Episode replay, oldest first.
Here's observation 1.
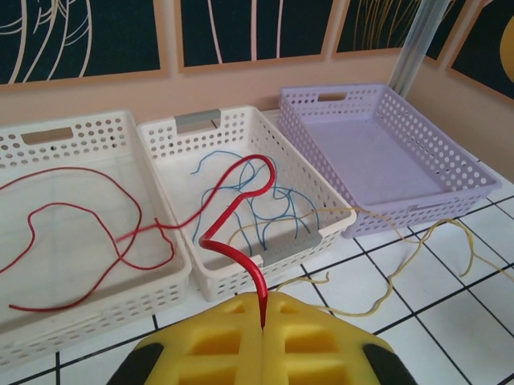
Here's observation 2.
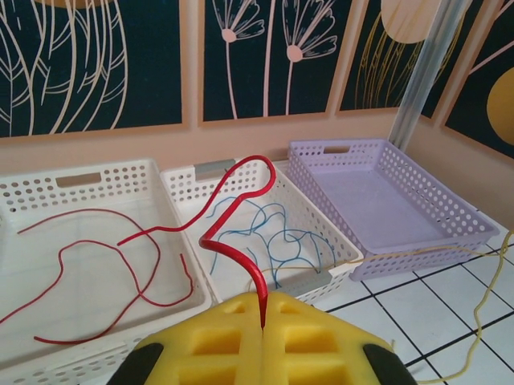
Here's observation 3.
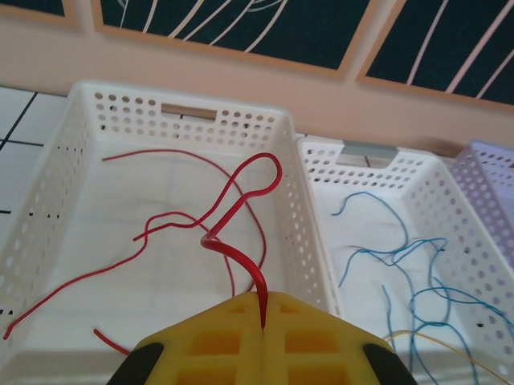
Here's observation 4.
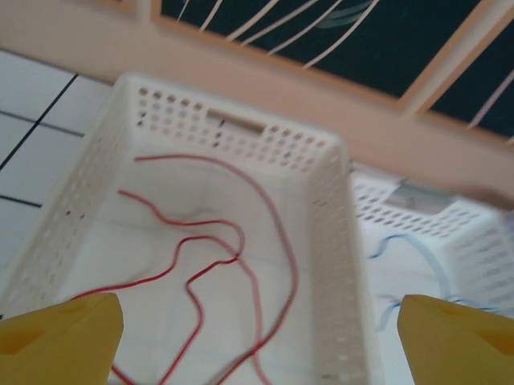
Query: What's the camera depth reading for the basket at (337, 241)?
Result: 31.6 centimetres
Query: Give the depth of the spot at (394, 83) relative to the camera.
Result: 39.0 centimetres
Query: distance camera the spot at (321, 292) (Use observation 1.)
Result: 40.9 centimetres
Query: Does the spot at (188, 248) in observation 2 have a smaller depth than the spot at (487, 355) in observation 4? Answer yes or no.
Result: no
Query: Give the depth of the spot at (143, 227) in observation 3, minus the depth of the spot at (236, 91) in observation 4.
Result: -6.8 centimetres
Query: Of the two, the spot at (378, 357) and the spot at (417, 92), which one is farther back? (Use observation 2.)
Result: the spot at (417, 92)
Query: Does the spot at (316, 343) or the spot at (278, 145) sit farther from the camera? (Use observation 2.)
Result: the spot at (278, 145)
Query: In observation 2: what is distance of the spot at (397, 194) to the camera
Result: 70.6 centimetres
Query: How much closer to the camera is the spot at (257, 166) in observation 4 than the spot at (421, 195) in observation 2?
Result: 25.1 centimetres
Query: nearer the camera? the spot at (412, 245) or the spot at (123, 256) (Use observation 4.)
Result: the spot at (123, 256)
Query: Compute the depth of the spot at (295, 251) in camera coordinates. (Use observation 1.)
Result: 36.1 centimetres
